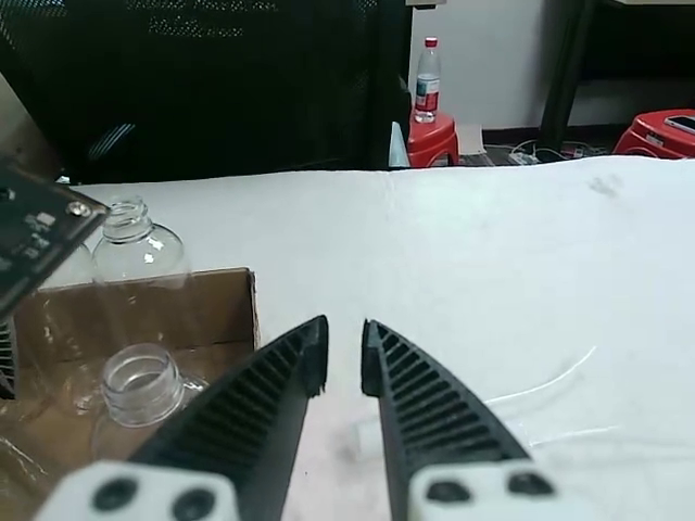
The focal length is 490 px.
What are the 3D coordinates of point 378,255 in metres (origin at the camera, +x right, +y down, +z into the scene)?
(0.016, -0.004, 0.361)

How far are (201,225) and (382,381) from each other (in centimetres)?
31.3

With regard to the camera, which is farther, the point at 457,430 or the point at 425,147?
the point at 425,147

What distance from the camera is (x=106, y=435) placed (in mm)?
240

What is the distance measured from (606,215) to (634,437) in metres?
0.22

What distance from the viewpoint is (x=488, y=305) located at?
0.32m

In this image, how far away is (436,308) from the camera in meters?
0.32

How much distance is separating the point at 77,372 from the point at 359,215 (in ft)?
0.75

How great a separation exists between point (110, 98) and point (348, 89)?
0.855 ft

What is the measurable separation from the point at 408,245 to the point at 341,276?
6.2 centimetres

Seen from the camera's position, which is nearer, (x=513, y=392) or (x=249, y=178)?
(x=513, y=392)

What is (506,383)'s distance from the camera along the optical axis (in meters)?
0.27

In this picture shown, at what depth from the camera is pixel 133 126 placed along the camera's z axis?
56.2 centimetres

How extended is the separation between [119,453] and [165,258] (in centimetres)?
10.0

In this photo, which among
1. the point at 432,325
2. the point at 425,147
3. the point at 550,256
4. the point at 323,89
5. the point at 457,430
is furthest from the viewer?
the point at 425,147

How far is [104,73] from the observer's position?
1.668ft

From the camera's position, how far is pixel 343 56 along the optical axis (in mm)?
529

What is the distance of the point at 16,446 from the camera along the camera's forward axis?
234 millimetres

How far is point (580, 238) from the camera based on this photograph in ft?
1.24

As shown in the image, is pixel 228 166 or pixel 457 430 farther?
pixel 228 166

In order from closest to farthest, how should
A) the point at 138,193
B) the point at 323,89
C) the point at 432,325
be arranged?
1. the point at 432,325
2. the point at 138,193
3. the point at 323,89

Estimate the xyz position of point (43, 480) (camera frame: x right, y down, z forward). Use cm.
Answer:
(-14.2, 9.9, 22.1)

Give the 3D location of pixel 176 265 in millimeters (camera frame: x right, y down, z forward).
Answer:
(-79, 2, 215)
